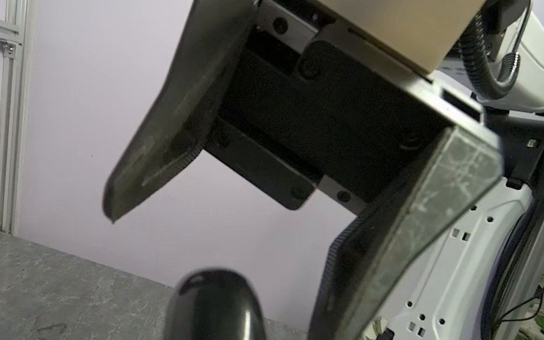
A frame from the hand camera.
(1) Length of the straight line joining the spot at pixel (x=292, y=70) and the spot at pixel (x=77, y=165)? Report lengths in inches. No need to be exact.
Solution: About 29 in, straight-line.
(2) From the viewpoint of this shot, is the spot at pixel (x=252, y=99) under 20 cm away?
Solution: yes
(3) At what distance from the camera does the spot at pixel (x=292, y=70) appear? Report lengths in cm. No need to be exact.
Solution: I'd estimate 15 cm.
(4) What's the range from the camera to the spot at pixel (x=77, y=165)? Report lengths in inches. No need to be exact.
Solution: It's about 30 in away.
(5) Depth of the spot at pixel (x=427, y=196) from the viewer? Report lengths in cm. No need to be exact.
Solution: About 11 cm from the camera.
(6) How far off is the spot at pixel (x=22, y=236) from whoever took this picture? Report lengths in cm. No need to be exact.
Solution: I'd estimate 79 cm.
